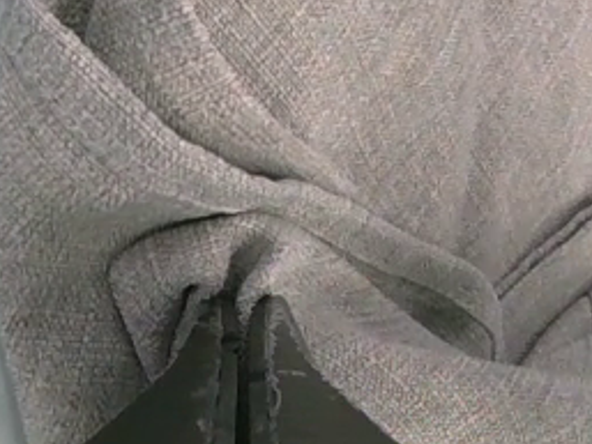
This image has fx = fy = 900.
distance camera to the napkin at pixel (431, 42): 18.1 cm.
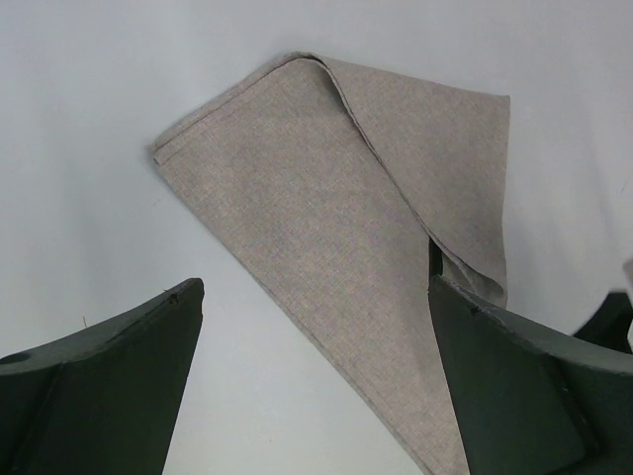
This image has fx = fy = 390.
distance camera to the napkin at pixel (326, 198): 36.7 cm.
